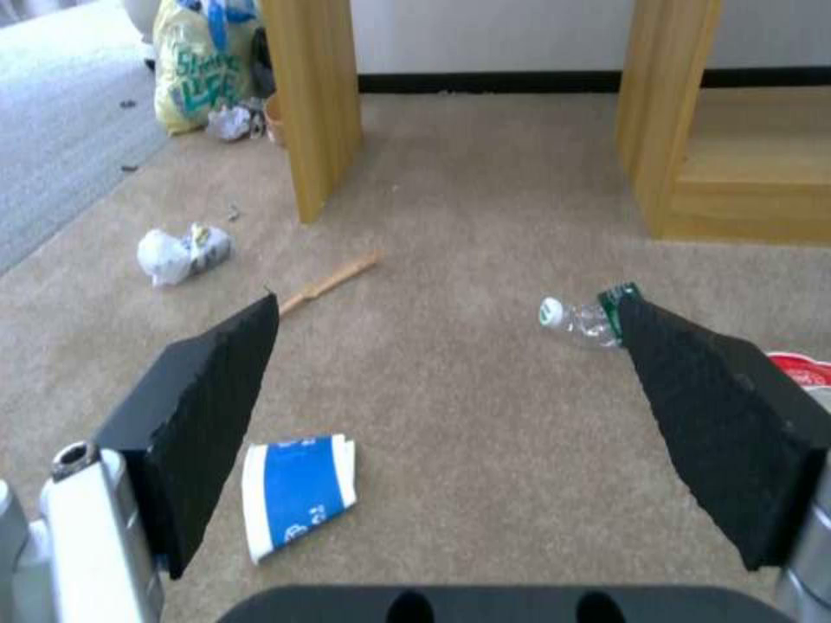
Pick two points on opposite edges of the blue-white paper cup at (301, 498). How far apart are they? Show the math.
True size ~ 12.1 cm
Opposite edges: (242, 505), (356, 492)
Size in the image = sqrt((356 - 242)**2 + (505 - 492)**2) = 115 px
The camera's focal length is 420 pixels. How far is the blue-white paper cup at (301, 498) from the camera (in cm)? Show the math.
Distance from the camera = focal length * true size / size in the image = 420 * 12.1 / 115 = 44.2 cm
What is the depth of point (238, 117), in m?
1.173
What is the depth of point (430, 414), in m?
0.541
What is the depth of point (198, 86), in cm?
118.4
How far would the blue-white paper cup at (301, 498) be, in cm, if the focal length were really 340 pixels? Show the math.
Distance from the camera = focal length * true size / size in the image = 340 * 12.1 / 115 = 35.8 cm
